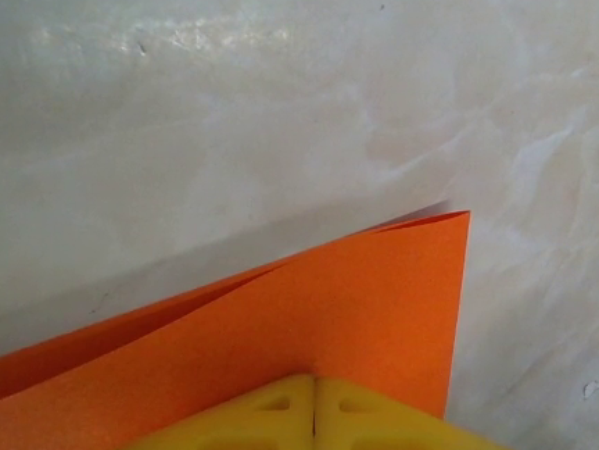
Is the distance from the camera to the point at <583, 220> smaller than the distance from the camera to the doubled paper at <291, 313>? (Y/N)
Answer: N.
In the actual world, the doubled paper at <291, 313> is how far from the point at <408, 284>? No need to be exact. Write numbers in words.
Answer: One inch.
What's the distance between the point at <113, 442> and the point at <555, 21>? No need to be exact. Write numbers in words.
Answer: Four inches.
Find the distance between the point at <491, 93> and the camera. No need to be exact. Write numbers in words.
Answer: Four inches.
